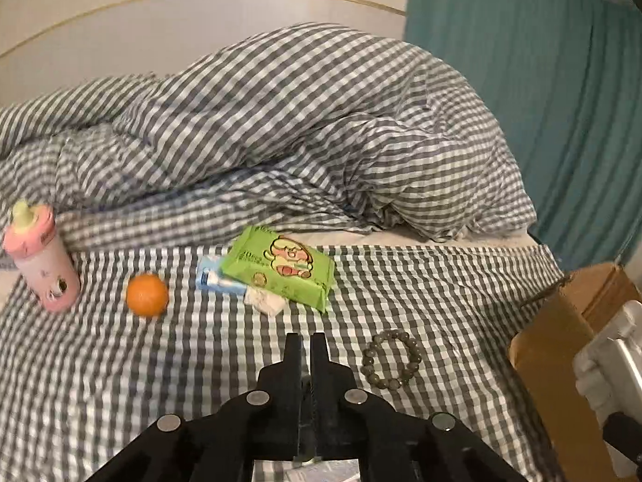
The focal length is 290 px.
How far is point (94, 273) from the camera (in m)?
0.36
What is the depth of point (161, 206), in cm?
38.9
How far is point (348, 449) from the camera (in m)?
0.07
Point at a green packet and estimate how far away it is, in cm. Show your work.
Position in the image: (263, 258)
Edge pixels: (232, 246), (331, 285)
Size in pixels = sqrt((331 - 232)**2 + (285 - 246)**2) = 106 px
True size ~ 13.6 cm
Depth = focal length * true size / size in pixels = 290 * 13.6 / 106 = 37.2 cm
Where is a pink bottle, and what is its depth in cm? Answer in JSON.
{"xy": [57, 285], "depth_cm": 28.6}
